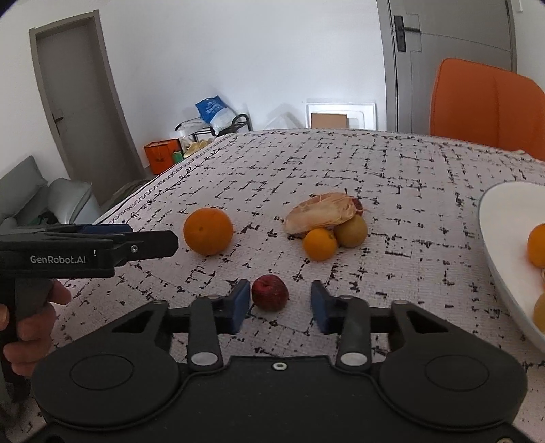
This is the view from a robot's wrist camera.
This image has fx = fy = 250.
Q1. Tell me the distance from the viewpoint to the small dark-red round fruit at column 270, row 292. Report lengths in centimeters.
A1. 16 centimeters

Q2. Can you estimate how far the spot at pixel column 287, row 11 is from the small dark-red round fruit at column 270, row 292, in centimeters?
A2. 175 centimeters

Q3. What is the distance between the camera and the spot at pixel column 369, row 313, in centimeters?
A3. 8 centimeters

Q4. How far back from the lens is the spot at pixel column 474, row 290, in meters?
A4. 0.14 meters

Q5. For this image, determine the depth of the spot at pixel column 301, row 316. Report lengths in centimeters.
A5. 16 centimeters

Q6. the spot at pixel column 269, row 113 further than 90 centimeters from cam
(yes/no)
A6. yes

